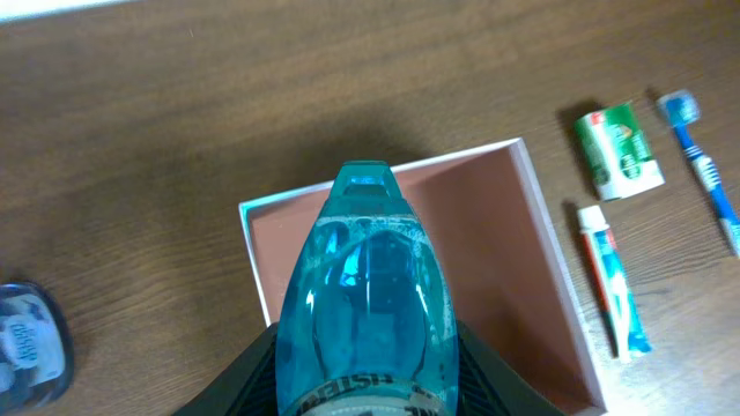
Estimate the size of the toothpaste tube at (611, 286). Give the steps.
Actual span ≈ 14.8 cm
Edge pixels: (584, 208), (636, 356)
Span in the image = √((636 − 584)² + (356 − 208)²) = 157 px
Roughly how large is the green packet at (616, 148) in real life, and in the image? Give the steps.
Actual span ≈ 8.5 cm
Edge pixels: (603, 110), (633, 194)
Span in the image = √((633 − 603)² + (194 − 110)²) = 89 px
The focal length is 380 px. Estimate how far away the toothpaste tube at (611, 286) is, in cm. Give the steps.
Depth = focal length × actual span / span in the image = 380 × 14.8 / 157 = 35.8 cm
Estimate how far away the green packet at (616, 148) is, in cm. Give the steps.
Depth = focal length × actual span / span in the image = 380 × 8.5 / 89 = 36.3 cm
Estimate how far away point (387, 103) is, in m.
0.347
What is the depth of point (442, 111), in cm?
35.8
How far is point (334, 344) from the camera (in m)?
0.069
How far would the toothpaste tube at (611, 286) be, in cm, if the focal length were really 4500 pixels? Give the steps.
Depth = focal length × actual span / span in the image = 4500 × 14.8 / 157 = 424.2 cm
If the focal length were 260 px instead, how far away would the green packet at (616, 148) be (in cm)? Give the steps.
Depth = focal length × actual span / span in the image = 260 × 8.5 / 89 = 24.8 cm
